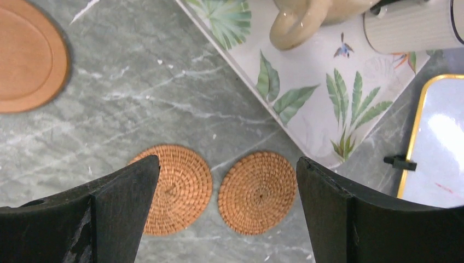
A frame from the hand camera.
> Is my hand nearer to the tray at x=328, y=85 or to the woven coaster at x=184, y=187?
woven coaster
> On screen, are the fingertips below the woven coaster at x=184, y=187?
no
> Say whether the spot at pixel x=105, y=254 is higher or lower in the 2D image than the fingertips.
lower
